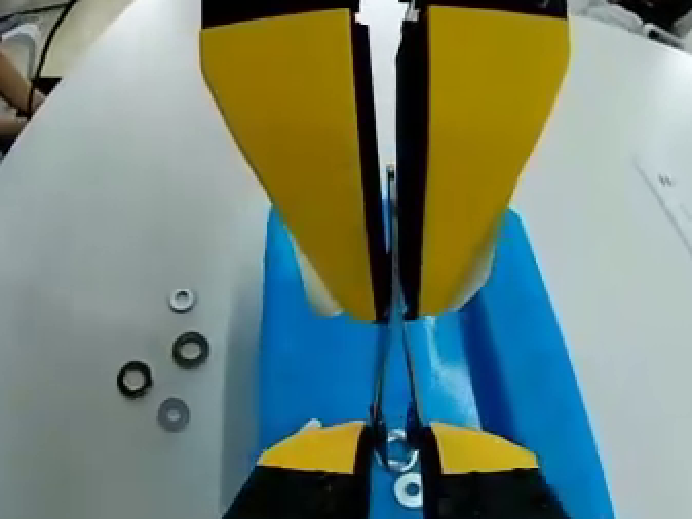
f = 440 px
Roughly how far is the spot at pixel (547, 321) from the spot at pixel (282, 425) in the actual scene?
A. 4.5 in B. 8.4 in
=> A
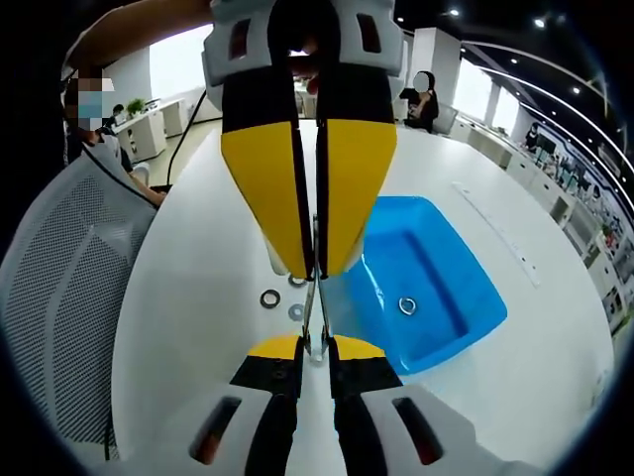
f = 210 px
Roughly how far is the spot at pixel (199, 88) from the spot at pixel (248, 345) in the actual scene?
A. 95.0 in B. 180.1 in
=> B
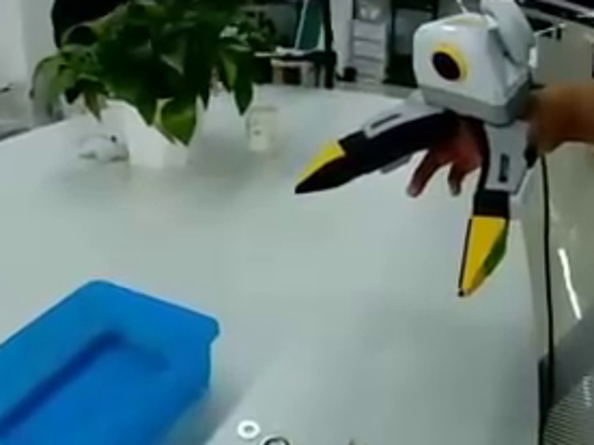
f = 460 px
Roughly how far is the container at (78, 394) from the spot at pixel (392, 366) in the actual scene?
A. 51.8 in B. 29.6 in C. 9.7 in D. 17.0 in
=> C
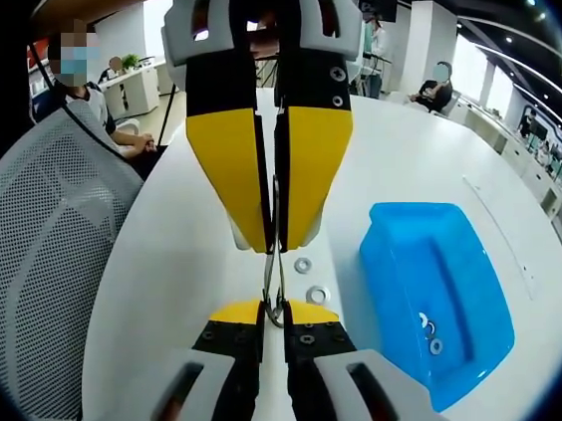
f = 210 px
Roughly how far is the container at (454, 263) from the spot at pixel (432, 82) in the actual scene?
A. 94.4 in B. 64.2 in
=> A
